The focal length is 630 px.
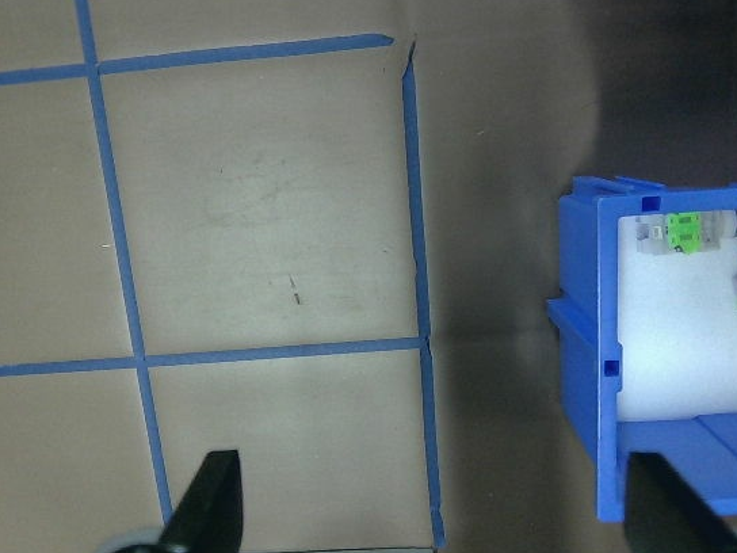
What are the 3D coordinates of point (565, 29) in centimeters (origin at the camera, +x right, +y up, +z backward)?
(14.4, 18.1, -45.4)

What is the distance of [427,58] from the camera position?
1.521 feet

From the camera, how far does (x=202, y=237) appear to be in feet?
1.657

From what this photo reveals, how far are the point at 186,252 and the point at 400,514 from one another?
291 mm

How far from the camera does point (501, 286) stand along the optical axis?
0.501 meters

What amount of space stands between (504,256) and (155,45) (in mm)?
314

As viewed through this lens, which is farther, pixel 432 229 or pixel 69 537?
pixel 69 537

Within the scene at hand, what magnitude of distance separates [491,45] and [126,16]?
274mm

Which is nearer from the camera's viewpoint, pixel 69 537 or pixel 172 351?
pixel 172 351

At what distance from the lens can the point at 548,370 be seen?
0.516 metres

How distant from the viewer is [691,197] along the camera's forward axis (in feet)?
1.097

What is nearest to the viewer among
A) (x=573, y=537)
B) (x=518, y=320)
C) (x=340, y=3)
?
(x=340, y=3)

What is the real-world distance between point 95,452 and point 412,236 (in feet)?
1.108

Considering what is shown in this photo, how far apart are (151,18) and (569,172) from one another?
0.338 meters

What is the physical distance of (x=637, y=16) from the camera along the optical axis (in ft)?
1.474

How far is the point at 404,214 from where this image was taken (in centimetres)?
49.2

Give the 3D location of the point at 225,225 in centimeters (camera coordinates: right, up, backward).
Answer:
(-11.4, 4.1, -50.2)

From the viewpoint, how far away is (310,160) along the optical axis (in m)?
0.486

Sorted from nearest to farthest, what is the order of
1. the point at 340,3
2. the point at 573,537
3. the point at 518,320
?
the point at 340,3
the point at 518,320
the point at 573,537

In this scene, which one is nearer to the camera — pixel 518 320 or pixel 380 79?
pixel 380 79

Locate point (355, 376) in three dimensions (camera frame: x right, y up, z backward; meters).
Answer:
(-0.011, -0.083, -0.525)

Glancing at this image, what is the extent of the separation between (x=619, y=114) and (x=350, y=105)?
0.202 meters

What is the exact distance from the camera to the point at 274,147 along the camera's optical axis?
48.5 centimetres
